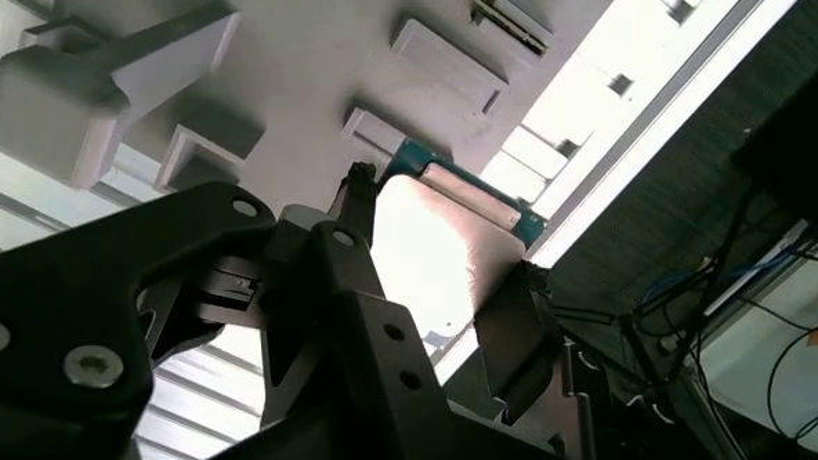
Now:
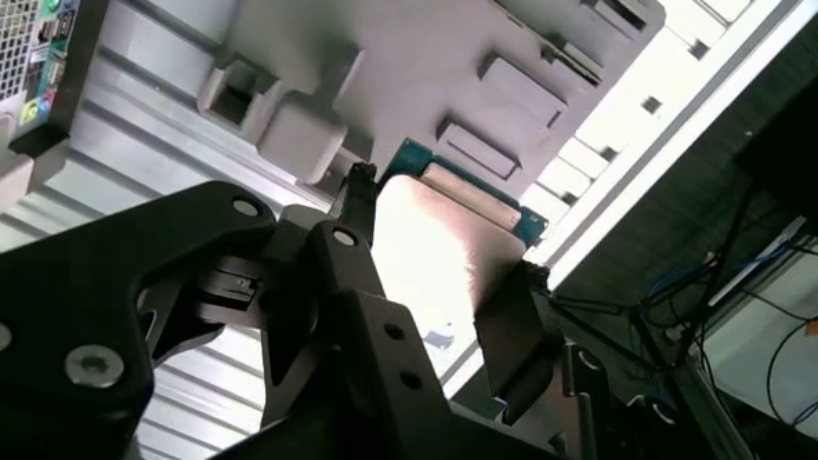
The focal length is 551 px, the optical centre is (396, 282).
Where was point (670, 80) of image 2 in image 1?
[644, 52]
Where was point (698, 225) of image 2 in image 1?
[693, 229]
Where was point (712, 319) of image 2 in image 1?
[708, 329]
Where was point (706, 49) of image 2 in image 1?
[690, 10]
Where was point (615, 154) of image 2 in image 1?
[576, 148]
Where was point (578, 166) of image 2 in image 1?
[528, 163]
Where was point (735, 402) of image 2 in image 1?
[733, 415]
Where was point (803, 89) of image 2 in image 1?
[805, 82]
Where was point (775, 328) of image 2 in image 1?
[776, 337]
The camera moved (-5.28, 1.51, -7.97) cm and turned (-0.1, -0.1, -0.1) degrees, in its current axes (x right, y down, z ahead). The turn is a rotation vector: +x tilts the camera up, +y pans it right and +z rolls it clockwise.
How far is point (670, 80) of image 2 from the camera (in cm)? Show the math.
Same point in image 1: (644, 52)
Lens distortion: small
With the camera's turn undone = (644, 52) rotated by (0.1, 0.1, 0.1) degrees = (646, 51)
Disparity in y = 51 - 80 = -29 px
Pixels from centre = 51 - 282 = -231 px
Depth = (focal length * move down - pixels from centre * move ahead) / disparity = (551 * 1.51 - (-231) * (-7.97)) / (-29) = (832.01 - 1841.07) / (-29) = -1009.06 / (-29) = 34.8 cm
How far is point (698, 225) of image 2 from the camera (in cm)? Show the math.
Same point in image 1: (693, 229)
Lens distortion: small
With the camera's turn undone = (693, 229) rotated by (0.1, 0.1, 0.1) degrees = (694, 228)
Disparity in x = 694 - 698 = -4 px, too small to triangulate
Depth by eye ~ 133.5 cm
